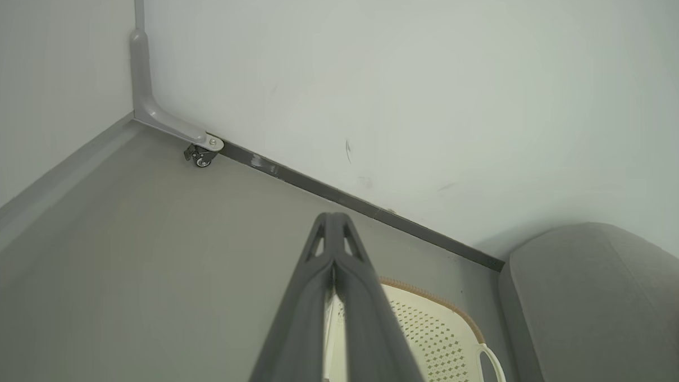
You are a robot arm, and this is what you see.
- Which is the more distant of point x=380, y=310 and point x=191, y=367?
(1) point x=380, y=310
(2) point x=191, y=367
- (2) point x=191, y=367
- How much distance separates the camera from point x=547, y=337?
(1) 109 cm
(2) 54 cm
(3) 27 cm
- (2) 54 cm
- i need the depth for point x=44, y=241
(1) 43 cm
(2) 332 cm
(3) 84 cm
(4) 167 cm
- (1) 43 cm
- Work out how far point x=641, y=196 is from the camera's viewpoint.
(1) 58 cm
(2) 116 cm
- (1) 58 cm
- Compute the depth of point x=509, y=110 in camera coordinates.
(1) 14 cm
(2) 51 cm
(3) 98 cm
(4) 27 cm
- (2) 51 cm
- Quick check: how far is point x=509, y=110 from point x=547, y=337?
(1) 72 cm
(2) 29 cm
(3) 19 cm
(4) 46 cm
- (4) 46 cm
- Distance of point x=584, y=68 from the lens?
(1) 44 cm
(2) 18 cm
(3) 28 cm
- (1) 44 cm
